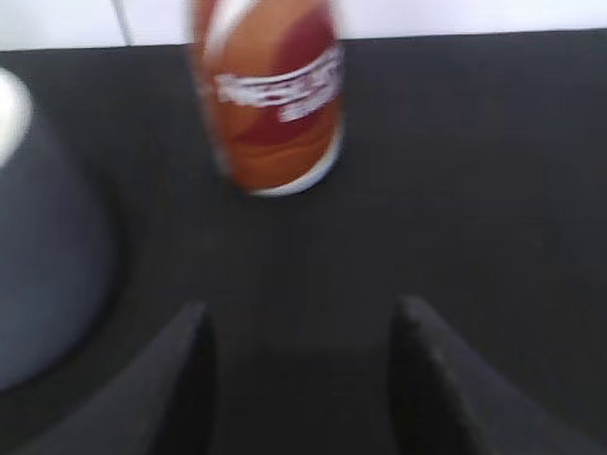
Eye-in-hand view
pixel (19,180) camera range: 176 mm
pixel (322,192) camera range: 252 mm
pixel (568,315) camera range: 206 mm
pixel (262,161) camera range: 241 mm
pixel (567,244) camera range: 224 mm
